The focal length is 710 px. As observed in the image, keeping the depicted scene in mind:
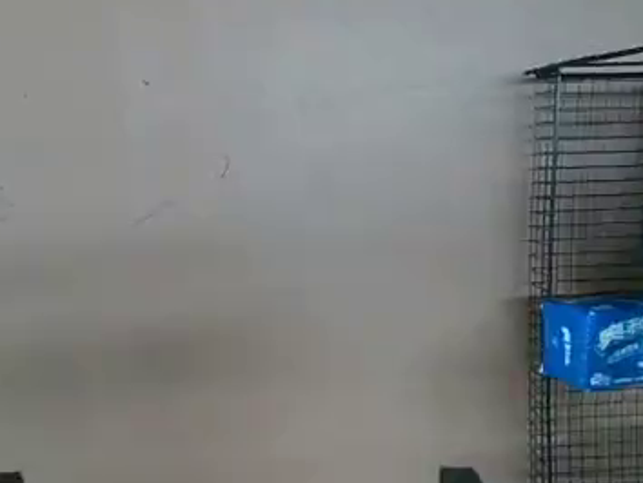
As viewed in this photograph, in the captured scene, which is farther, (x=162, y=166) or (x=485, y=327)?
(x=485, y=327)

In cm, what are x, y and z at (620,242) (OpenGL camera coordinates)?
(26.3, -0.1, -63.6)

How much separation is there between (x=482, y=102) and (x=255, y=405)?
1.095 ft

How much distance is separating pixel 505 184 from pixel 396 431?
0.794 ft

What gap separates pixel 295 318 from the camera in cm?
62.6

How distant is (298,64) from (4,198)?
279mm

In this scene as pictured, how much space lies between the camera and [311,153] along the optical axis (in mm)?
607

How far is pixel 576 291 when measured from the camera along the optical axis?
64.0 centimetres

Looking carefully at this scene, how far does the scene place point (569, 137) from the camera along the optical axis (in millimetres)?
621

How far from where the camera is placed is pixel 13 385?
2.014 ft

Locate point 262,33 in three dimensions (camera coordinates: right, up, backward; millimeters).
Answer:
(-50, 176, -590)

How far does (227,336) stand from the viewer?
623mm

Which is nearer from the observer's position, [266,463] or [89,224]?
[89,224]

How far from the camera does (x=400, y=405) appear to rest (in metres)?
0.64

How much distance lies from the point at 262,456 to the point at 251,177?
0.25 m

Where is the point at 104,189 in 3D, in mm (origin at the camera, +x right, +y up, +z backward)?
(-188, 45, -597)

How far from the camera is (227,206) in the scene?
1.994ft

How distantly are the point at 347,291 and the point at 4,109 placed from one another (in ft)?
1.10

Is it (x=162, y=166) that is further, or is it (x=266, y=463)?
(x=266, y=463)

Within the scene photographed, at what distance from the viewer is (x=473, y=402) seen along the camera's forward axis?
0.65 meters

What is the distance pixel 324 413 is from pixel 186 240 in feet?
0.65
